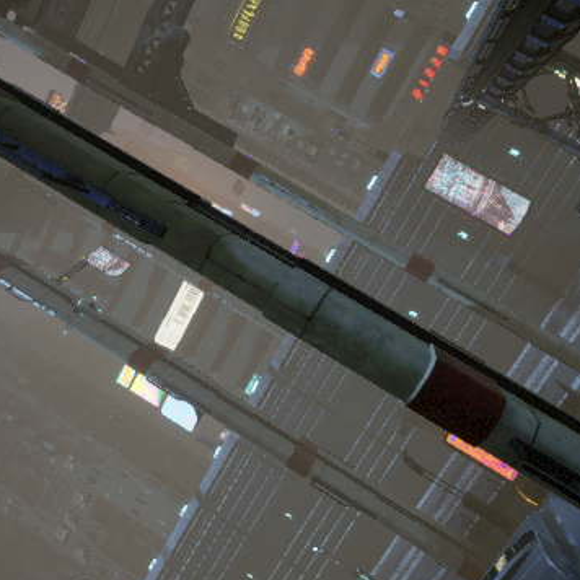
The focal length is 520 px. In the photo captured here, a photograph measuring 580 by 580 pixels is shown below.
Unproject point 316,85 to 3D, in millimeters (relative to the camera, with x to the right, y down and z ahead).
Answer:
(2403, -17852, 44748)

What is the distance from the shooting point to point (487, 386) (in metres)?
7.27

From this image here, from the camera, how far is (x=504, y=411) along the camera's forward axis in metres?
7.09

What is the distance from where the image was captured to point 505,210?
32.9 metres

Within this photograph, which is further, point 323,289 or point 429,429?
point 429,429

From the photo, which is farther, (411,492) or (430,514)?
(411,492)

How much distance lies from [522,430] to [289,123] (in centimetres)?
4237

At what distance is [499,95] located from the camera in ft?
61.5

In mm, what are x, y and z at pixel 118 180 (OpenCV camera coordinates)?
(-2531, -1637, 7740)

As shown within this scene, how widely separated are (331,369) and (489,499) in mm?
13364

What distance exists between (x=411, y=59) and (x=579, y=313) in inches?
975

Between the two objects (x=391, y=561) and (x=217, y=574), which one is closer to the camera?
(x=391, y=561)

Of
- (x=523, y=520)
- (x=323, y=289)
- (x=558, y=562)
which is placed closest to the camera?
(x=323, y=289)

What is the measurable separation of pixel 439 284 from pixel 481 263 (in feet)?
43.1

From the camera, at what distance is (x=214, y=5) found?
145ft

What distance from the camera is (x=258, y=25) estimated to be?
43943mm

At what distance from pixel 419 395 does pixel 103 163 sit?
569cm

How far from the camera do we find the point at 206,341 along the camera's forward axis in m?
51.1

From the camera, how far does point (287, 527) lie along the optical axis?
39.5 meters

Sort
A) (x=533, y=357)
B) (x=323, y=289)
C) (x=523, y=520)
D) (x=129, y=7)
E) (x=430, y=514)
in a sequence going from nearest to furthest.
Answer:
(x=323, y=289) → (x=523, y=520) → (x=533, y=357) → (x=430, y=514) → (x=129, y=7)

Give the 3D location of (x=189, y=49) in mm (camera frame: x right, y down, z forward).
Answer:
(-9281, -22479, 48184)

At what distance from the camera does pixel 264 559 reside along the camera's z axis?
4035 centimetres

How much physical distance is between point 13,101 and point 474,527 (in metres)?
26.2
